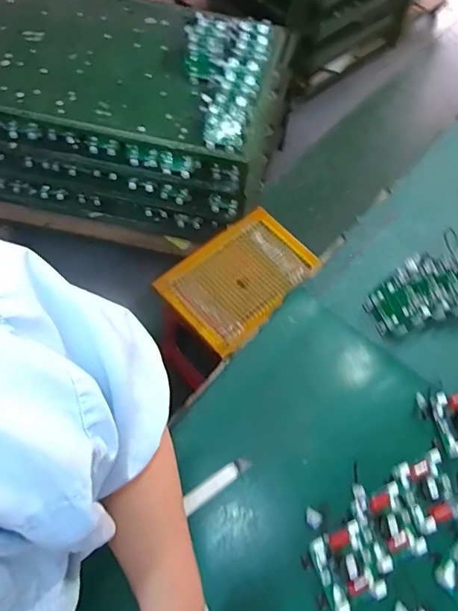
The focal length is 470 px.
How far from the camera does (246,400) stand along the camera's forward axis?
2.410ft

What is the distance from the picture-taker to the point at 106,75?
4.096 feet

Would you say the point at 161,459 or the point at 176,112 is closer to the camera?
the point at 161,459

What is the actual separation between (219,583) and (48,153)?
45.66 inches

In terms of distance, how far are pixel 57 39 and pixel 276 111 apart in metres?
0.632

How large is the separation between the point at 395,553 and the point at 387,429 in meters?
0.168

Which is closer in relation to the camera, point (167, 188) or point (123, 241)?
point (167, 188)

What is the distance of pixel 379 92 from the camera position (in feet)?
6.648

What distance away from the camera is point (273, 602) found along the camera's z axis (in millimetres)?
620

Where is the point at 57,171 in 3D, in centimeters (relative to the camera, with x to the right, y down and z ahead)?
(-48.9, -39.5, 141.4)

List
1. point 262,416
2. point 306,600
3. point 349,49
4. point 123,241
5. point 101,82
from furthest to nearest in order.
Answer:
point 349,49 → point 123,241 → point 101,82 → point 262,416 → point 306,600

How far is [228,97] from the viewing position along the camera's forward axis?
1.105m

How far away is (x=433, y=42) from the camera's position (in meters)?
2.161

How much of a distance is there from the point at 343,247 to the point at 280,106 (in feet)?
2.392

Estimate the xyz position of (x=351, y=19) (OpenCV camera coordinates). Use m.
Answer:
(0.490, -1.135, 1.758)

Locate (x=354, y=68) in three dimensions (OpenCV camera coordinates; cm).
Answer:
(60.7, -113.3, 213.0)

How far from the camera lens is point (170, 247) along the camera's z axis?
1.557m

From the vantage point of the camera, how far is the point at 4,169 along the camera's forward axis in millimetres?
1428

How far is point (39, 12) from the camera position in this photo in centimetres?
137.1

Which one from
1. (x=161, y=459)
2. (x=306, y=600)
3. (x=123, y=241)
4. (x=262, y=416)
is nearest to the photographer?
(x=161, y=459)

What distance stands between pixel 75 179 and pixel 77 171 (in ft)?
0.106

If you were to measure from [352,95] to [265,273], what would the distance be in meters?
1.384
